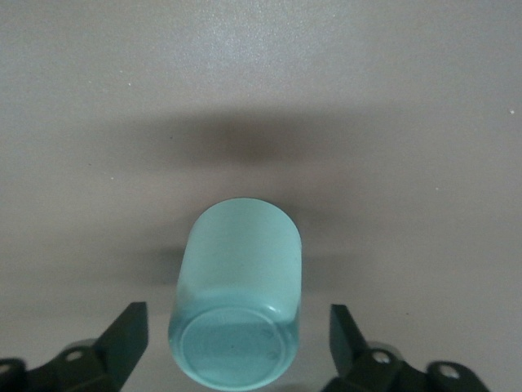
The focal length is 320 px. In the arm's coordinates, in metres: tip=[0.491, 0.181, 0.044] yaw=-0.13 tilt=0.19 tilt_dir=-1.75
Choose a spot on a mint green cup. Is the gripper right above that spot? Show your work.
Mint green cup: pixel (234, 326)
Spot straight below the gripper: (242, 312)
Offset right in the image ≈ 0.000 m
Offset up in the image ≈ 0.019 m, ignoring height (the point only appears below the landing spot because of the viewpoint)
Image right, in the arm's axes = (cos(yaw), sin(yaw)) = (cos(-0.13), sin(-0.13)) = (0.992, -0.130)
Image up, in the arm's axes = (-sin(yaw), cos(yaw)) = (0.130, 0.992)
Move = offset right * image right + offset up * image up = 0.000 * (0.992, -0.130) + 0.019 * (0.130, 0.992) = (0.002, 0.019) m
New position = tip + move = (0.491, 0.181) + (0.002, 0.019) = (0.493, 0.200) m
Distance to move = sqrt(0.002^2 + 0.019^2) = 0.019 m
Lined up (within 0.02 m)? 0.019 < 0.02, so yes
